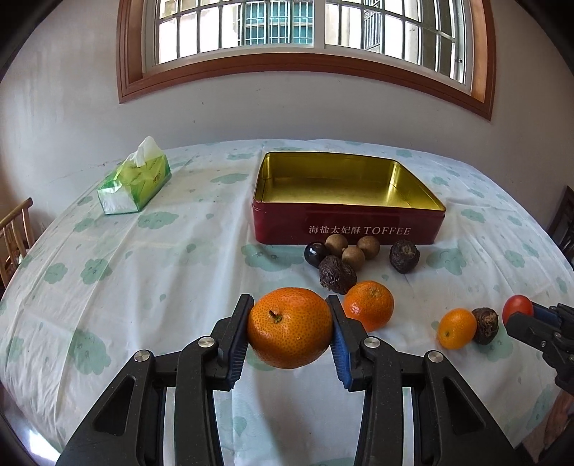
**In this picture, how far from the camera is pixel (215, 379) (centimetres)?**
around 6.5 cm

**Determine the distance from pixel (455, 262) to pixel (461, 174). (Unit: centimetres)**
around 47.5 cm

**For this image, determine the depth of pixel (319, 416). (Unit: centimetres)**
around 11.1 cm

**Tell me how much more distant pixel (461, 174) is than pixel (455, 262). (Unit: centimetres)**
around 27.2 cm

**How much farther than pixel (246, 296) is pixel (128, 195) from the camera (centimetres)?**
around 16.8 cm

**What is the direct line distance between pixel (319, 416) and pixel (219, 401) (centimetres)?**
around 6.8 cm

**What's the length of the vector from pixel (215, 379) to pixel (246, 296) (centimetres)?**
around 5.1 cm

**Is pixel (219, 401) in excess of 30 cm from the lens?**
no

